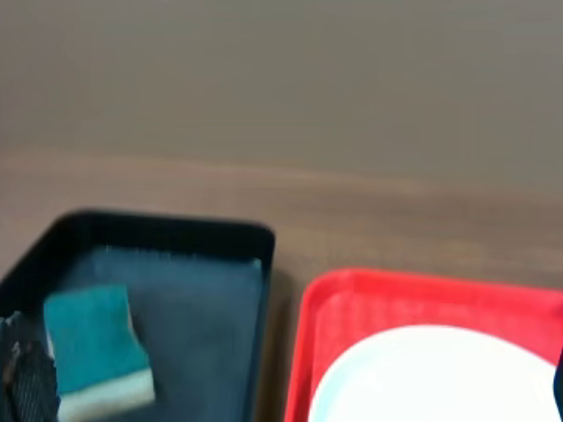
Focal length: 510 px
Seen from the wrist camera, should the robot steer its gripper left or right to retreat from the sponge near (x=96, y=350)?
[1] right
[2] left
1
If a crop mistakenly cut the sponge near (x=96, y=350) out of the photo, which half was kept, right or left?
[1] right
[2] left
1
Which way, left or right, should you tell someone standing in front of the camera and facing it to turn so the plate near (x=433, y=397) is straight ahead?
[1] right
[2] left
2
